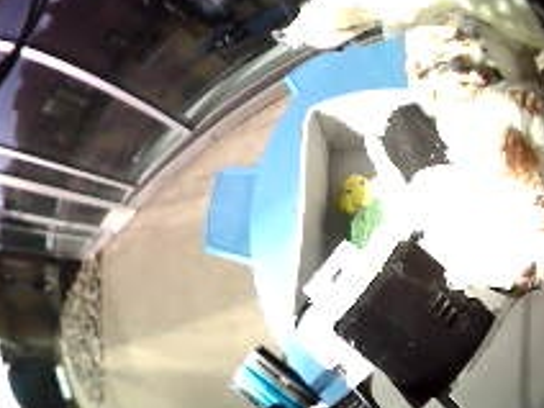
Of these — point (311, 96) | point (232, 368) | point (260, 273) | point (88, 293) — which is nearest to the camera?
point (260, 273)

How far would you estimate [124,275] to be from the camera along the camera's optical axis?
219.3 cm

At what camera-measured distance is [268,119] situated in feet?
5.21

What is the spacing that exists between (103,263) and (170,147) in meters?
2.81

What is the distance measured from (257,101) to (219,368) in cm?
224.8

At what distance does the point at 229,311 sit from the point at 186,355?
0.79 m

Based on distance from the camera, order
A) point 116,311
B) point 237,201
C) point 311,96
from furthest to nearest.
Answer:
point 116,311, point 237,201, point 311,96

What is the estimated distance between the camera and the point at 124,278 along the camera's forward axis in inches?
85.82

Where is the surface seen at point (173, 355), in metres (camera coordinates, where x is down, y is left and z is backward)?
(1.523, 1.007, -1.460)

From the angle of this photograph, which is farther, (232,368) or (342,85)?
(232,368)

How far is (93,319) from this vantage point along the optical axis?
8.341 ft

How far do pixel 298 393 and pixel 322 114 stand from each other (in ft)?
2.12

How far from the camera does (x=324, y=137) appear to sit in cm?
38.4

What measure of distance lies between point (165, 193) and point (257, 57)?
1685 mm

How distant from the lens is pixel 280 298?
1.370ft

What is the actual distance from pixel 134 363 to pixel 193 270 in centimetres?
204.0

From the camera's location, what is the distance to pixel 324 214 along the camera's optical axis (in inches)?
15.15

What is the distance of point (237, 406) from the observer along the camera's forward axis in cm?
104.3

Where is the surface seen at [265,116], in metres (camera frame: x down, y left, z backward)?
(-0.751, 0.049, -1.611)

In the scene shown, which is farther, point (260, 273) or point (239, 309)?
point (239, 309)

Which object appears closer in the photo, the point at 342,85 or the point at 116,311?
the point at 342,85

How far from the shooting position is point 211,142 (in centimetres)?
179.8

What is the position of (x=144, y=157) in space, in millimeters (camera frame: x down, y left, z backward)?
(-563, 1428, -1944)
